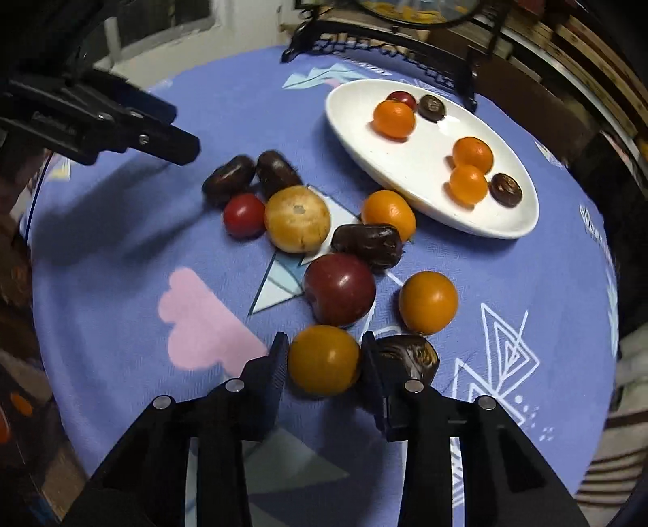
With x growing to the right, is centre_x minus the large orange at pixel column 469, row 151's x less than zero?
yes
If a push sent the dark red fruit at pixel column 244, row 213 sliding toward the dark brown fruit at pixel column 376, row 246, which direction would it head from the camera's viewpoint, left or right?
right
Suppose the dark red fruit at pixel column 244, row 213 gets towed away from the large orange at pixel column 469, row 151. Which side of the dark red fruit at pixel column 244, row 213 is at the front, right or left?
left
